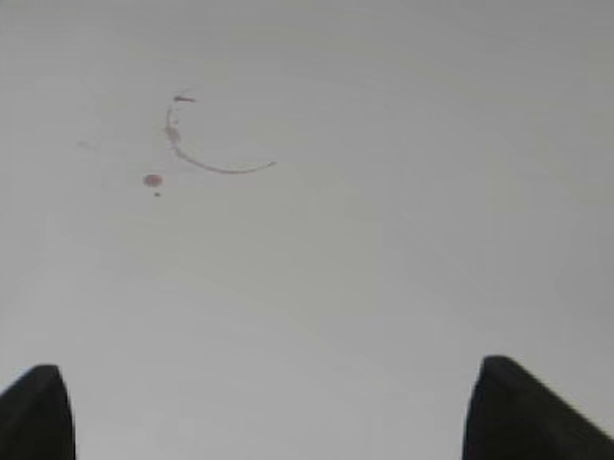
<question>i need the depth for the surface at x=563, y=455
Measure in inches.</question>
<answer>3.6 in</answer>
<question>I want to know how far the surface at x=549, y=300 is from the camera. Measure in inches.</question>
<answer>16.1 in</answer>
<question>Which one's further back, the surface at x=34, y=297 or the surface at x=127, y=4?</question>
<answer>the surface at x=127, y=4</answer>
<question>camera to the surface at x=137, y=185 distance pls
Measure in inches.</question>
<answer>17.1 in</answer>
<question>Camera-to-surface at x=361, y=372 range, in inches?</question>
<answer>14.6 in</answer>
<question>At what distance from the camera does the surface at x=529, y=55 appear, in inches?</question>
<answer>21.4 in</answer>
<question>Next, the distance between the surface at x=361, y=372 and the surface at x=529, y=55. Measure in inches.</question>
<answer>11.1 in</answer>
